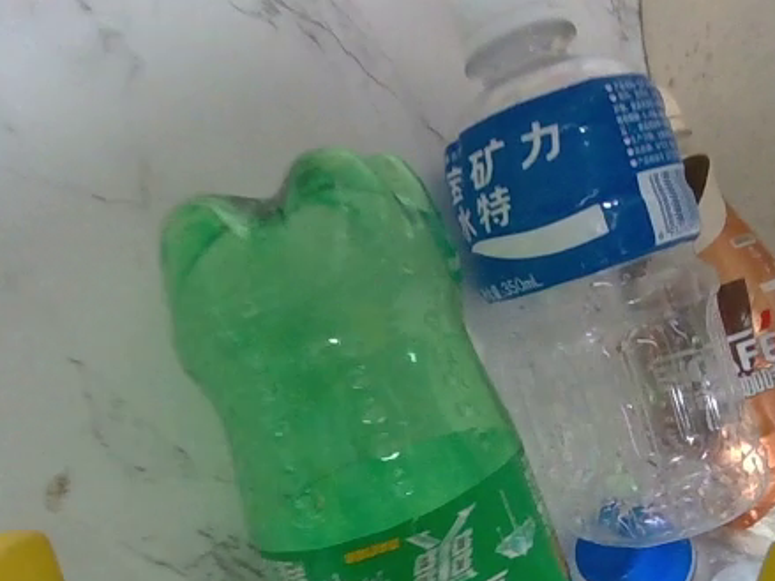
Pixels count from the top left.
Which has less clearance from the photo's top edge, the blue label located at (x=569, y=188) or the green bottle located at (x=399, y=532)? The blue label.
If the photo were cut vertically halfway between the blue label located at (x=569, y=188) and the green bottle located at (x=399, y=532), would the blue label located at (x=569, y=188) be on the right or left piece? Right.
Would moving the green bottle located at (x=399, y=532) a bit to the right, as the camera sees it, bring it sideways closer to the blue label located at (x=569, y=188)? Yes.
